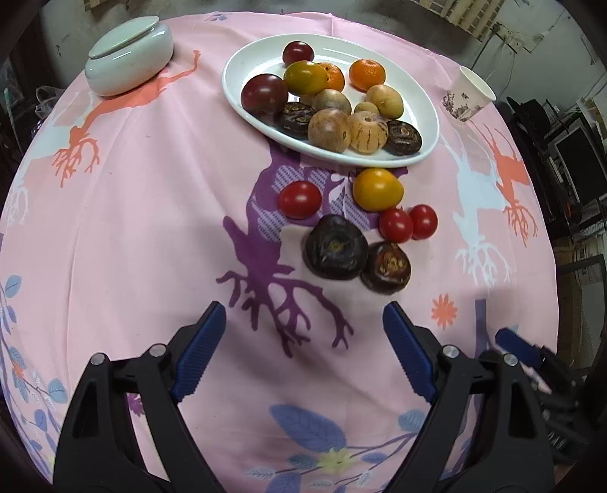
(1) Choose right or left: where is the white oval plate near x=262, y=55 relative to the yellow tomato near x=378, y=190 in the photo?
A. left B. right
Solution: A
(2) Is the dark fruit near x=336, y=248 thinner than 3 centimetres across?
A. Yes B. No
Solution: B
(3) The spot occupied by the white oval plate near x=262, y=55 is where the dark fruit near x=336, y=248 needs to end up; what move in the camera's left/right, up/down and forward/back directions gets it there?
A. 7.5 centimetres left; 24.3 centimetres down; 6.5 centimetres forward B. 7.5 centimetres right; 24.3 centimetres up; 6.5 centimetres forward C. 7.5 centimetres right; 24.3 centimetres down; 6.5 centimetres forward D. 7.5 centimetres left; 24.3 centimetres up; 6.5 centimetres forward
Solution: D
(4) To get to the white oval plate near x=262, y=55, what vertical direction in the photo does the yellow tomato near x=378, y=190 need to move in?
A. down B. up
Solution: B
